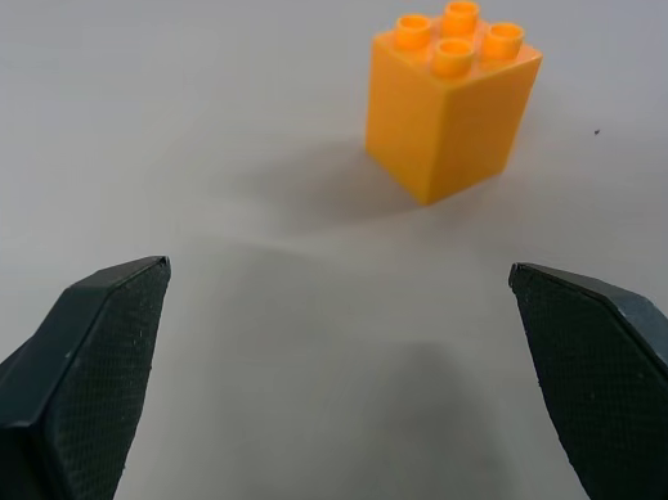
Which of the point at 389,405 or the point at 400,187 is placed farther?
the point at 400,187

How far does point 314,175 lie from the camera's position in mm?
160

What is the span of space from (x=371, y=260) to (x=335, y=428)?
0.05 metres

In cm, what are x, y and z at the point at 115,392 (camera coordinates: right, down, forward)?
(-3.1, 2.0, 7.0)

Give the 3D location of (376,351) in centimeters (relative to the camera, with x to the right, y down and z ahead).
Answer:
(0.9, 2.3, 11.5)

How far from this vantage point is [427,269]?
0.13 metres

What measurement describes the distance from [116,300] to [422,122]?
0.10 metres

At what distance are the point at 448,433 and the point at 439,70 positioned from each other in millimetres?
87

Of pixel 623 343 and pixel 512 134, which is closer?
pixel 623 343

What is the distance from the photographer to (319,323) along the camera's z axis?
0.12 m

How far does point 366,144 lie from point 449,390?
90mm

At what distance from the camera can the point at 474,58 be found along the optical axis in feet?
0.44

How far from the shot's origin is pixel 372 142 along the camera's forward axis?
16.2 cm

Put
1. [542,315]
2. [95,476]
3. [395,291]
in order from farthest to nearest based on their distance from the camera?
[395,291] → [542,315] → [95,476]

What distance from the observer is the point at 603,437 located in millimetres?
72

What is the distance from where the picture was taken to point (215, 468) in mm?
93

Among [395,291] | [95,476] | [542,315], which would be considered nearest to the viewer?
[95,476]

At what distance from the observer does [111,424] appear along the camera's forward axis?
6.9 cm

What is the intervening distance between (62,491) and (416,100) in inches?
4.66

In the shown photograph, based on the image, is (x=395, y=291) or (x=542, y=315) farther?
(x=395, y=291)

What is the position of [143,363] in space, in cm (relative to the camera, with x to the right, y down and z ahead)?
(-3.2, 1.9, 8.3)

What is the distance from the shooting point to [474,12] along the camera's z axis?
0.14 meters
